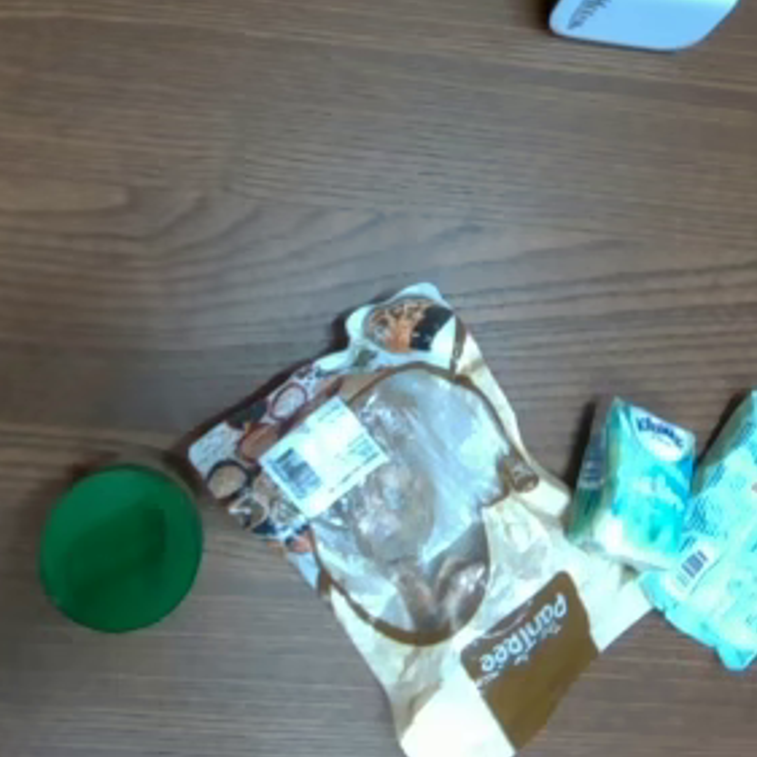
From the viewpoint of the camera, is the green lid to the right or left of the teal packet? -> Left.
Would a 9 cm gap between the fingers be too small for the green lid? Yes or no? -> No.
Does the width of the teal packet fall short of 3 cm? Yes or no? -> No.
